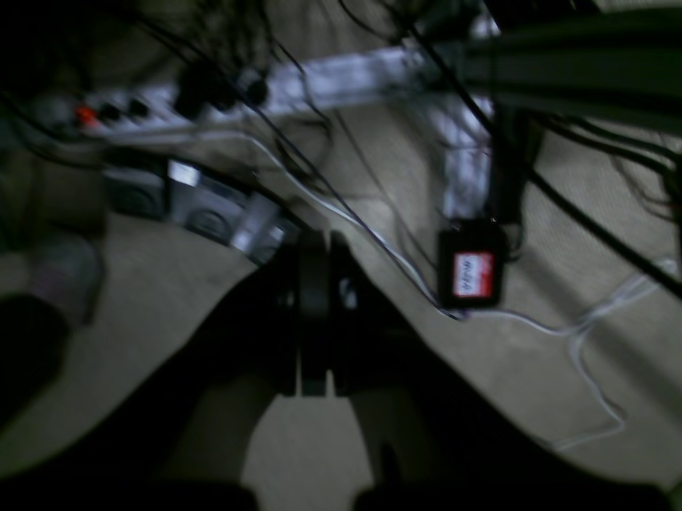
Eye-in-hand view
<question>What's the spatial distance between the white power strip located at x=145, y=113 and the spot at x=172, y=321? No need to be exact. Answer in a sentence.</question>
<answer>The estimated distance from the spot at x=172, y=321 to the white power strip located at x=145, y=113 is 41 cm.</answer>
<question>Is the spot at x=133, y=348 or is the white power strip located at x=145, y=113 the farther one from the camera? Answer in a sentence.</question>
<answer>In this photo, of the spot at x=133, y=348 and the white power strip located at x=145, y=113, the more distant one is the spot at x=133, y=348.</answer>
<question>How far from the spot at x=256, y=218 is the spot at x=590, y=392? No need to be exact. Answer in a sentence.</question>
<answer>The spot at x=590, y=392 and the spot at x=256, y=218 are 80 cm apart.</answer>
